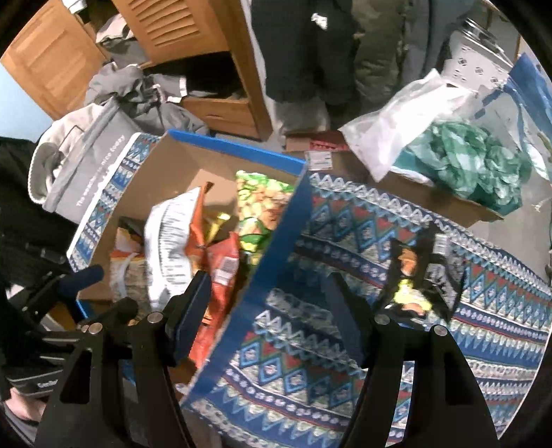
(1) Which is nearer to us in this shot, point x=339, y=86 or point x=125, y=242?
[A] point x=339, y=86
[B] point x=125, y=242
Solution: [B] point x=125, y=242
(2) Which is the more distant of point x=325, y=265 and point x=331, y=108?
[A] point x=325, y=265
[B] point x=331, y=108
Solution: [B] point x=331, y=108
(3) Which has more distance from the camera: point x=332, y=206 or point x=406, y=309?
[A] point x=406, y=309
[B] point x=332, y=206
Solution: [B] point x=332, y=206
(4) What distance is point x=321, y=125 from the camera at?
[A] 689 millimetres
[B] 319 millimetres
Solution: [A] 689 millimetres
